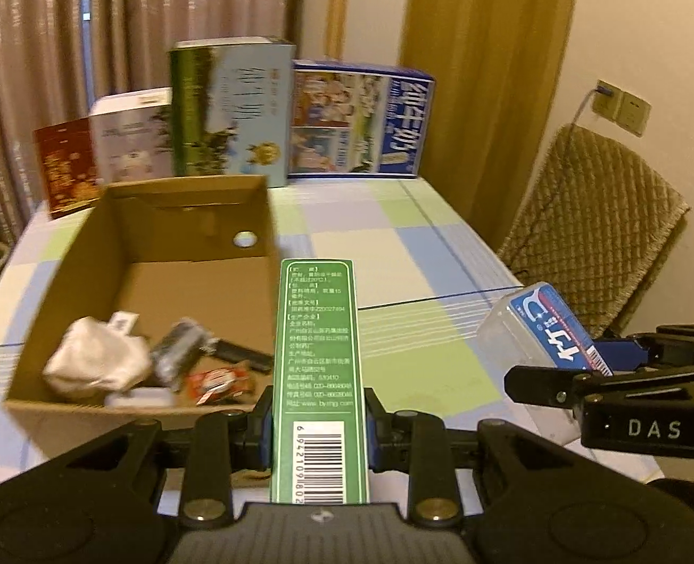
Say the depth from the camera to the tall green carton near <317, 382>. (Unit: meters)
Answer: 0.124 meters
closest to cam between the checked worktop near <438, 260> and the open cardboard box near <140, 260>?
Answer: the open cardboard box
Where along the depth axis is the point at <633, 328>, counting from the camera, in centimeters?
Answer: 81.6 centimeters
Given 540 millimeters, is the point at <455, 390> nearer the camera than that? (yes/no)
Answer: yes
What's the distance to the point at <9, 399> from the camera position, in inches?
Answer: 7.5 inches
